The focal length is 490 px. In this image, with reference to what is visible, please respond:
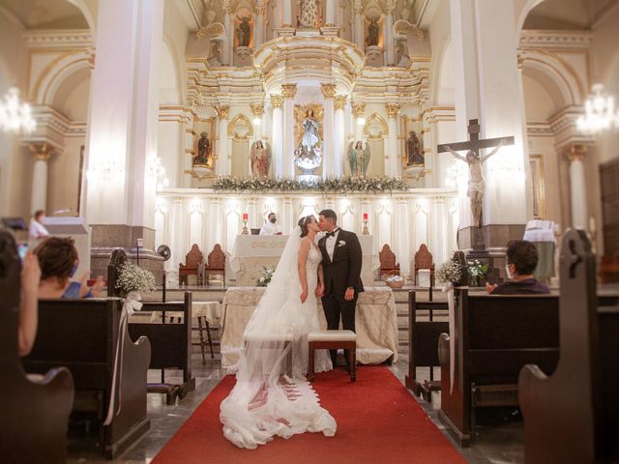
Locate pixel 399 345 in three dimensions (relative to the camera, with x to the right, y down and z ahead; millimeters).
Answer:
(1434, 1802, 7746)

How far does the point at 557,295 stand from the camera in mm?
3346

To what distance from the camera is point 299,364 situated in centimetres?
543

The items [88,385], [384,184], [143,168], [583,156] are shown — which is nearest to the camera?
[583,156]

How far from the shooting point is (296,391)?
186 inches

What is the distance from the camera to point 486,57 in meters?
10.2

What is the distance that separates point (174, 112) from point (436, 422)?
49.2 ft

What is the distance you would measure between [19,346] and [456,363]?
2.76 meters

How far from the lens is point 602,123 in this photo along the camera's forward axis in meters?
1.79

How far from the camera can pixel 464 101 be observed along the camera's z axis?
10.4 metres

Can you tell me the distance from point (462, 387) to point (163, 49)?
15.2 metres

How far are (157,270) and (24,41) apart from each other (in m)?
8.63

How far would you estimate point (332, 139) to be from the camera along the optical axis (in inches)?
667

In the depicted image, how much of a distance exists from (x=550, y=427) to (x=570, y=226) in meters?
0.94

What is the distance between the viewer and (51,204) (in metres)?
2.26

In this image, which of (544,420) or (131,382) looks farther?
(131,382)

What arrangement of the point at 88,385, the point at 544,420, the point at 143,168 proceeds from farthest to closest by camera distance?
the point at 143,168 > the point at 88,385 > the point at 544,420

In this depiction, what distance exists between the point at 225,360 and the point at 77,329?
3272 mm

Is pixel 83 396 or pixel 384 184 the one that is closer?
pixel 83 396

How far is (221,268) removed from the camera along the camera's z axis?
14.1 m

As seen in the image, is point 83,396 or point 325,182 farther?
point 325,182

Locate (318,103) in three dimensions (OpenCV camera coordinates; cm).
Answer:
(33, -467, 1778)

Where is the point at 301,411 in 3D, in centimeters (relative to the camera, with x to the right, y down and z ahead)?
(-6, 140, 382)
